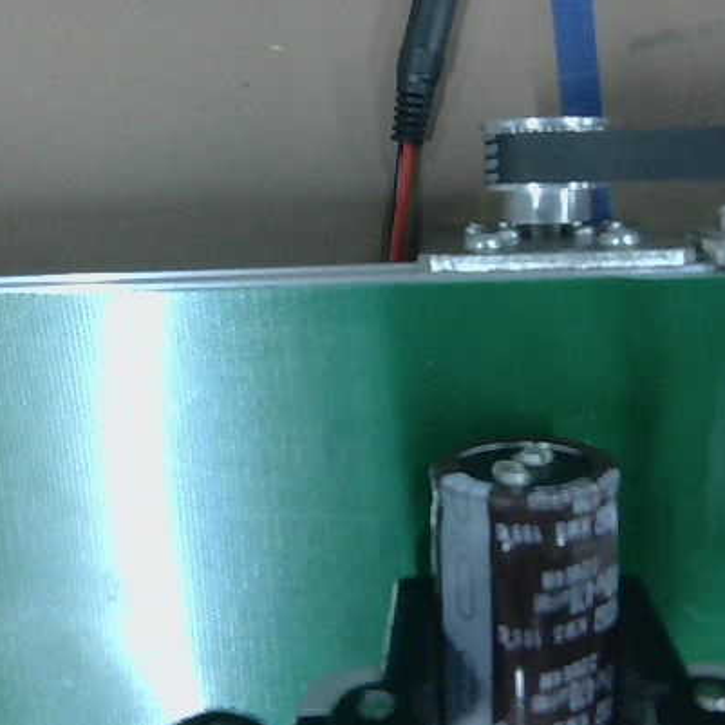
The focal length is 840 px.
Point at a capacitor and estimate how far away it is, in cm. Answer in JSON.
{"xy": [521, 508], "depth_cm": 12.6}
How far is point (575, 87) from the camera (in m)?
0.208
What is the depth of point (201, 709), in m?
0.168
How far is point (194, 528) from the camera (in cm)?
16.0
